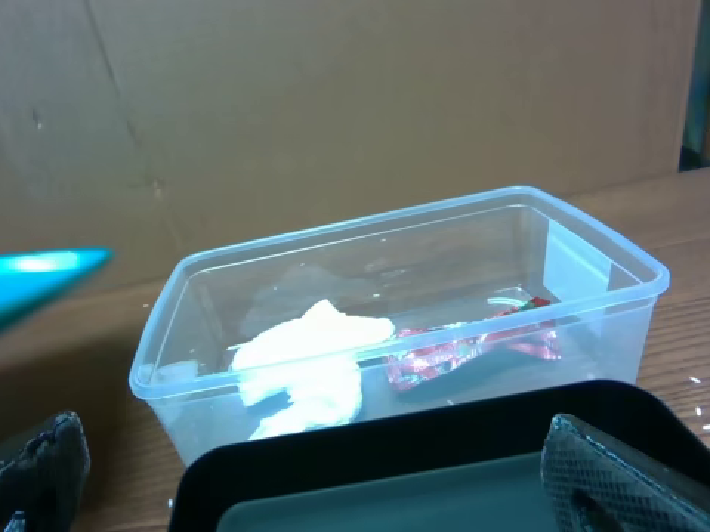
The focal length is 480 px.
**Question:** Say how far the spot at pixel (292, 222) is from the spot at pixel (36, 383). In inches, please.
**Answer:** 13.3 inches

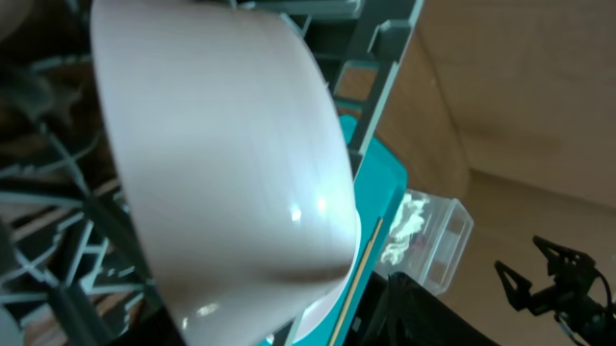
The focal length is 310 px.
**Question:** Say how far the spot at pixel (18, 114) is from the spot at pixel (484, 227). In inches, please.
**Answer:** 46.0 inches

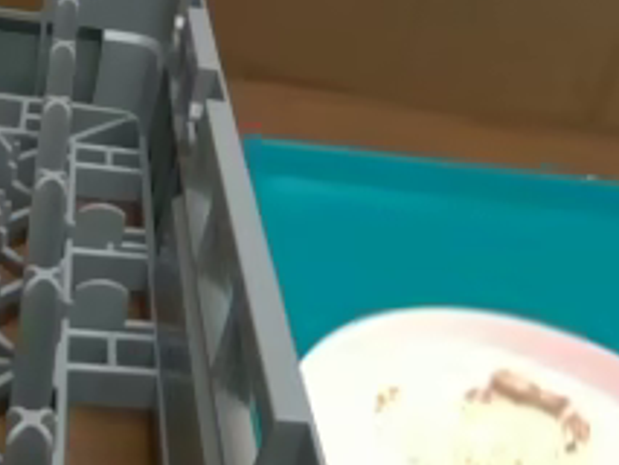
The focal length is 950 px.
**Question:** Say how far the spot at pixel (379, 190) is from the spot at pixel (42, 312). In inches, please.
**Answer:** 11.5 inches

